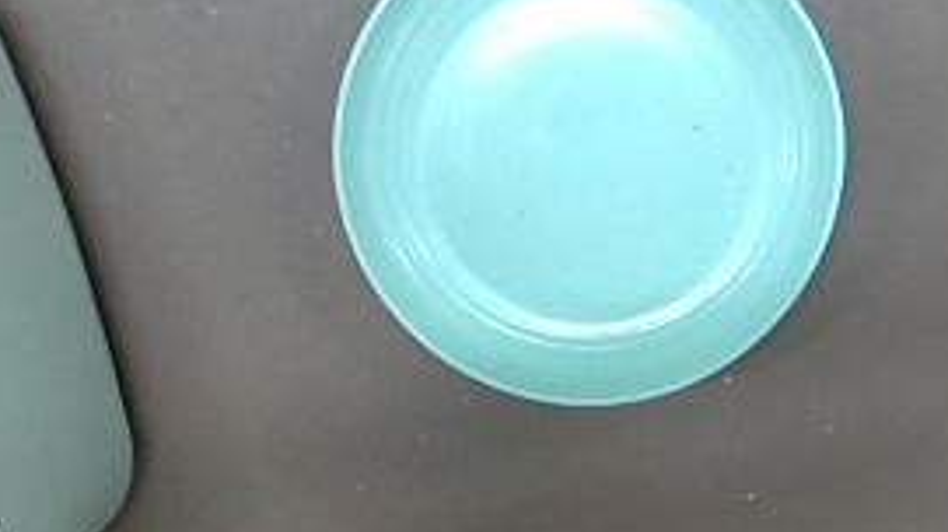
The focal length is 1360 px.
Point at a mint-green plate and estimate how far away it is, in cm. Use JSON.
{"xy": [589, 110], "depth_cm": 54.2}
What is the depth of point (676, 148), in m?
0.543
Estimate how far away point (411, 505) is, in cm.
57.7
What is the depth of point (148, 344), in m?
0.567
